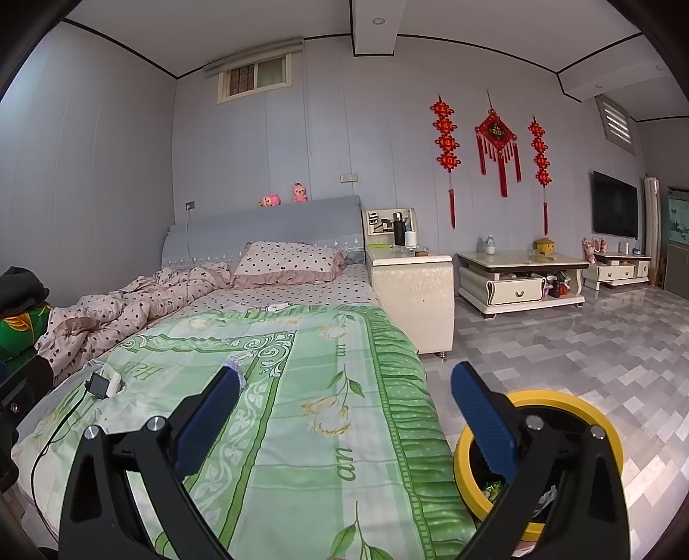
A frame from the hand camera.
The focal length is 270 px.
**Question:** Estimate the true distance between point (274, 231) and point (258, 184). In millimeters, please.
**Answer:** 636 millimeters.

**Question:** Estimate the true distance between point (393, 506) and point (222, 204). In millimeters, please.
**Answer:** 2806 millimeters.

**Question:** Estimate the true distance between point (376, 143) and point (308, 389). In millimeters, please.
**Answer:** 2386 millimeters.

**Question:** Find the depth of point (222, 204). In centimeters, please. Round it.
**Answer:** 242 centimeters.

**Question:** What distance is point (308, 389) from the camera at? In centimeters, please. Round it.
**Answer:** 51 centimeters.

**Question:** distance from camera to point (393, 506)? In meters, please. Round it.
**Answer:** 0.23 meters.

